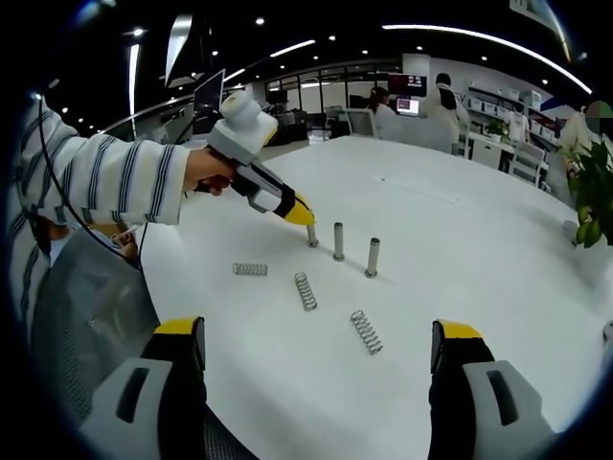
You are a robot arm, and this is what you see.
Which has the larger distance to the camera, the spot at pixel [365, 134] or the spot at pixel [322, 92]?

the spot at pixel [322, 92]

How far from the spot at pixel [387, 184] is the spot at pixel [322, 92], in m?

around 5.51 metres

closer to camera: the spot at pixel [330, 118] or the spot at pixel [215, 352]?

the spot at pixel [215, 352]

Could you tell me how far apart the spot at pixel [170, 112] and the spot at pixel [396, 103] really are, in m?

around 5.90 metres

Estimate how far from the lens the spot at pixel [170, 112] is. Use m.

around 4.02 metres

